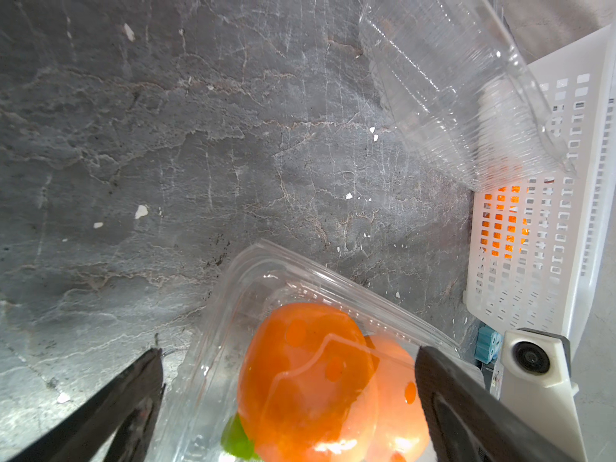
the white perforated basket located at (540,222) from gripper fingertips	31 cm
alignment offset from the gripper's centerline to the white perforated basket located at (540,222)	26 cm right, 3 cm down
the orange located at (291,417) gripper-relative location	0 cm left, 3 cm down, 0 cm back
